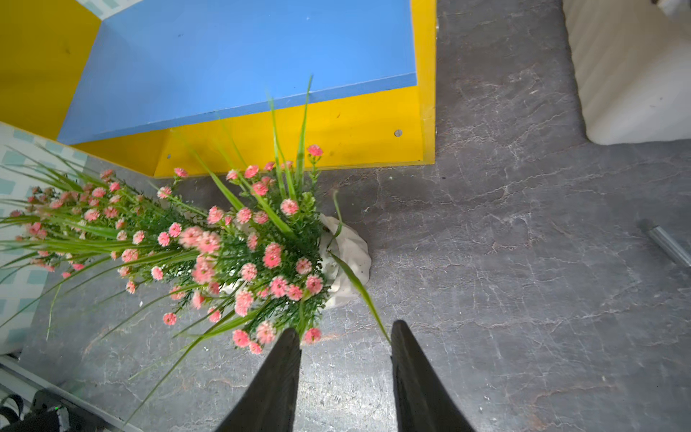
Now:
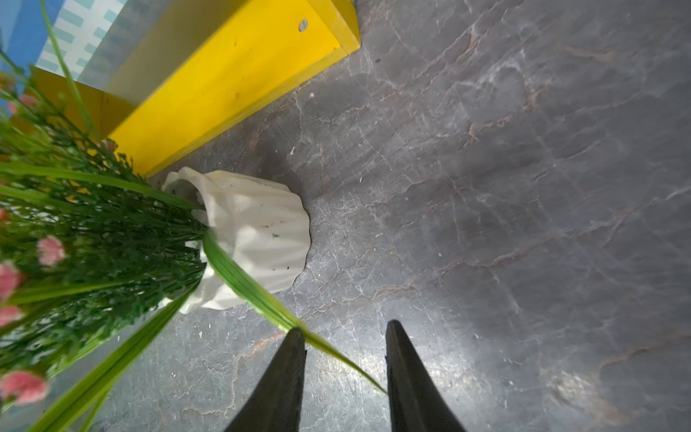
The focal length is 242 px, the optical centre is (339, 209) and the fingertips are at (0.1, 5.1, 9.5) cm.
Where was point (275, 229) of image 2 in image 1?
[362, 268]
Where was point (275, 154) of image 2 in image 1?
[351, 206]
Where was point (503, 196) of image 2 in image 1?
[504, 290]
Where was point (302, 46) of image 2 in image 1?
[394, 146]
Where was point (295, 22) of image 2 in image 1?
[392, 128]
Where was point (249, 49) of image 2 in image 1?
[350, 127]
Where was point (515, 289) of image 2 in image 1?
[501, 345]
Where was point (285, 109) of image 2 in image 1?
[366, 177]
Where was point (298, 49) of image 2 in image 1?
[391, 146]
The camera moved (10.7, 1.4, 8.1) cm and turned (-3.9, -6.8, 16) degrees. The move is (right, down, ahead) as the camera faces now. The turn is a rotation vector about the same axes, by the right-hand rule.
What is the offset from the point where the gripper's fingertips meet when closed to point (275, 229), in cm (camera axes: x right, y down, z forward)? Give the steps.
Same point in image 1: (362, 268)
Lens distortion: small
Without the rotation = (362, 268) rotated by (3.9, 6.8, -16) degrees = (404, 239)
Shift in x = 404 - 275 = 129 px
Pixels from centre = 404 - 339 = 65 px
Depth = (focal length · move right - pixels from centre · move ahead) / shift = (242 · 10.7 - 65 · 8.1) / 129 = (2589.4 - 526.5) / 129 = 2062.9 / 129 = 16.0 cm
Right of the camera = (x - centre x) · depth / focal length = (275 - 339) · 16.0 / 242 = -4.2 cm
Down from the camera = (y - centre y) · depth / focal length = (229 - 209) · 16.0 / 242 = 1.3 cm
Offset = (right, down, depth) - fingertips = (-4.2, 1.3, 16.0) - (0.1, 5.1, 9.5) = (-4.3, -3.8, 6.5) cm
If I closed now, would that point be between the fingertips? no
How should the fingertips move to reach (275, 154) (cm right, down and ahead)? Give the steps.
Same point in image 1: (351, 206)
Lens distortion: small
Without the rotation = (351, 206) rotated by (3.9, 6.8, -16) degrees = (376, 182)
Shift in x = 376 - 275 = 101 px
Pixels from centre = 376 - 339 = 37 px
Depth = (focal length · move right - pixels from centre · move ahead) / shift = (242 · 10.7 - 37 · 8.1) / 101 = (2589.4 - 299.7) / 101 = 2289.7 / 101 = 22.7 cm
Right of the camera ≈ -6.0 cm
Down from the camera ≈ -4.7 cm
Offset = (right, down, depth) - fingertips = (-6.0, -4.7, 22.7) - (0.1, 5.1, 9.5) = (-6.1, -9.8, 13.2) cm
If I closed now, would that point be between the fingertips? no
